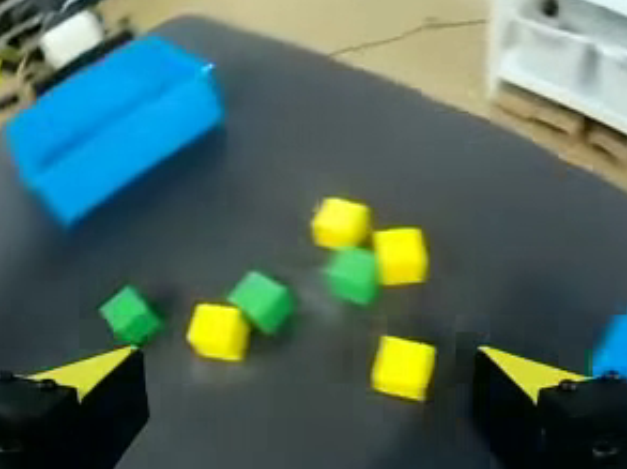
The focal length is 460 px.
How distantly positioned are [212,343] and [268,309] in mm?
47

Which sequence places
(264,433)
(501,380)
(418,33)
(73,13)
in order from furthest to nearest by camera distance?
(73,13) → (418,33) → (264,433) → (501,380)

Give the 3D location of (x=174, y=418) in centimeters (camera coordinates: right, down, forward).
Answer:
(-10.1, 13.6, 30.1)

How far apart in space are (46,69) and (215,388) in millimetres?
2636

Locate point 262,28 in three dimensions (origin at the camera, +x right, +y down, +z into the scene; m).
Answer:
(-0.283, -1.098, 2.246)

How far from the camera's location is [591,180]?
0.376 metres

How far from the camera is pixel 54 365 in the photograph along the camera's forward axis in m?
0.337

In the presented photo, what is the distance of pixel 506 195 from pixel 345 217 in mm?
152

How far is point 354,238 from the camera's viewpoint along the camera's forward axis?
1.179ft

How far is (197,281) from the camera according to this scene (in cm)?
37.5

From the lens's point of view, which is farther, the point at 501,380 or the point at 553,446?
the point at 501,380

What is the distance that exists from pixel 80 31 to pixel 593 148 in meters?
2.616

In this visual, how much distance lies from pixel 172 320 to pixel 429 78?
66.32 inches

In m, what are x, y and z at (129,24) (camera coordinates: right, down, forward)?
(-1.262, -1.395, 2.649)

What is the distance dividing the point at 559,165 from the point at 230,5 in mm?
2640

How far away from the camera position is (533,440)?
74 millimetres

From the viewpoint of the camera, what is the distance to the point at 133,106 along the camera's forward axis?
568mm

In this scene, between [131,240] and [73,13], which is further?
[73,13]

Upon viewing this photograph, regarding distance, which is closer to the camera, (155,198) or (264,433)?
(264,433)

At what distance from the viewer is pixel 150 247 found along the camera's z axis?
40.5cm

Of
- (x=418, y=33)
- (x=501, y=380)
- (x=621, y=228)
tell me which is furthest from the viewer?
(x=418, y=33)

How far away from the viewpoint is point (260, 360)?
323 mm

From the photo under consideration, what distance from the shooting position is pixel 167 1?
279.9 centimetres
